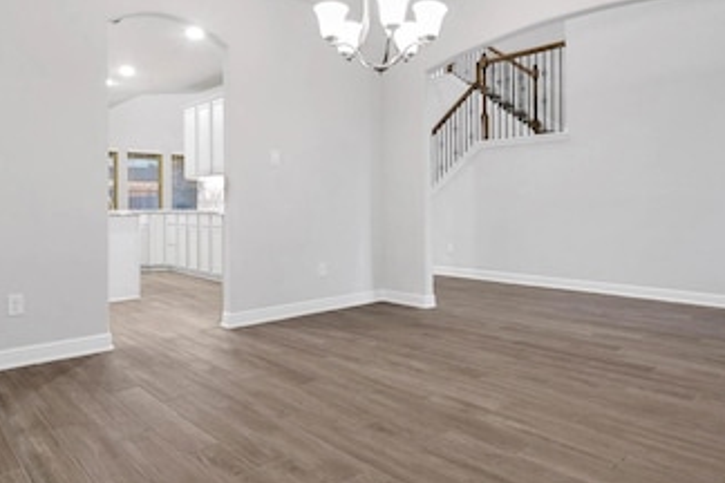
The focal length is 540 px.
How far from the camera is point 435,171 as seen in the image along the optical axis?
7830 mm

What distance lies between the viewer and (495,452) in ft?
7.17

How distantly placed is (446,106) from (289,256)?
4.84 meters

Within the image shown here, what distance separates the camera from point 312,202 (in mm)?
4907

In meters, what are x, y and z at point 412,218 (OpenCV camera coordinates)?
(0.52, -0.26, 5.29)

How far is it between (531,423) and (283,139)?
3139mm

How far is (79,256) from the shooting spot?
3.60 metres

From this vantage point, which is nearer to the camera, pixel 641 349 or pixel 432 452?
pixel 432 452

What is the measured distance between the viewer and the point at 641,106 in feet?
18.2

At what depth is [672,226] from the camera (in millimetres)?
5385

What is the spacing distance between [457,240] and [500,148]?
1.38m

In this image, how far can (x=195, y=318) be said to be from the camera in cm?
478

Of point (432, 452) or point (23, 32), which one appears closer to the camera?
point (432, 452)

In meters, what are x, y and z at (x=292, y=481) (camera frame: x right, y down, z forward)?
(-0.24, 0.85, 1.99)

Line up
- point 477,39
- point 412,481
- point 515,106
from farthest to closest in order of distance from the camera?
point 515,106, point 477,39, point 412,481

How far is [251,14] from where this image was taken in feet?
14.4

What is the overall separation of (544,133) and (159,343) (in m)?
5.24

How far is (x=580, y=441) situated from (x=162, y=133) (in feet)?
29.4

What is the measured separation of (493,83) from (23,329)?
6557 millimetres

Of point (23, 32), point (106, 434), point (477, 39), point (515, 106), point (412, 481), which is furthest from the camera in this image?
point (515, 106)

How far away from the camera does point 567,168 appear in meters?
6.19

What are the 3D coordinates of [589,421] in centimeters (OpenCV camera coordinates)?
(104, 80, 247)

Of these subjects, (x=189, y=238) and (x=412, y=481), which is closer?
(x=412, y=481)
